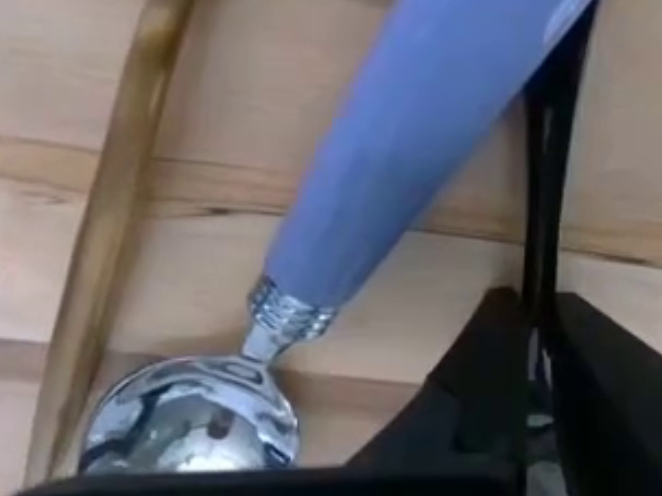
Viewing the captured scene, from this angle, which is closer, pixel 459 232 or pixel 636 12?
pixel 636 12

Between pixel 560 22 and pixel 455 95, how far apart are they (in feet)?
0.046

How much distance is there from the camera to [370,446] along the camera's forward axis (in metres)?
0.064

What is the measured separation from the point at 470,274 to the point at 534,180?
0.022 meters

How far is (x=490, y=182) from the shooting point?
0.286 feet

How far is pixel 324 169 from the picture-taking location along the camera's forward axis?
0.088 m

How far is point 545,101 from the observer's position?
0.074m

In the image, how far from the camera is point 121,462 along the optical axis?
12.1 cm

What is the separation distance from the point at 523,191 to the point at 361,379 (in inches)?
1.83

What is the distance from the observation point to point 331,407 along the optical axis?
0.409ft

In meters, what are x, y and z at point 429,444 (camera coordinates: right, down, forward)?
(0.009, 0.017, 0.062)

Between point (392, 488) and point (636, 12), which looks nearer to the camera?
point (392, 488)

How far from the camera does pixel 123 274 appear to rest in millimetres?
107

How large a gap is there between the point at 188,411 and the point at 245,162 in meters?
0.047

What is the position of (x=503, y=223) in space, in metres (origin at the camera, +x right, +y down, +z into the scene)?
(0.023, -0.003, 0.091)

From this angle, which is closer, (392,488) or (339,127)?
(392,488)

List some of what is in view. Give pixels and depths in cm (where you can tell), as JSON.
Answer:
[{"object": "gold spoon", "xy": [147, 132]}, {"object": "lavender-handled spoon", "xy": [453, 88], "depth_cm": 7.6}, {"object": "black spoon", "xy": [542, 178], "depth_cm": 8.0}]

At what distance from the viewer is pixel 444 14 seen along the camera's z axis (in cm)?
7.1
